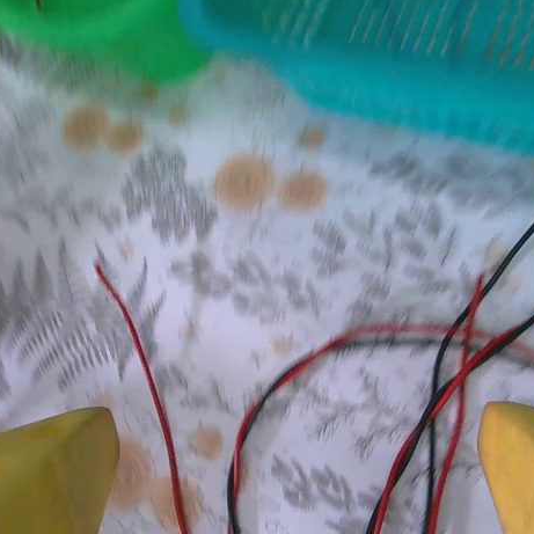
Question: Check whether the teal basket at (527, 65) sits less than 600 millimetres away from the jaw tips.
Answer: Yes

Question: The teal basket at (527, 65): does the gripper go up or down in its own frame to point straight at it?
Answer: Up

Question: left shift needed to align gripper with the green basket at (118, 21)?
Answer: Yes

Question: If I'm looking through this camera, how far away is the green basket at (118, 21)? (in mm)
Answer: 233 millimetres

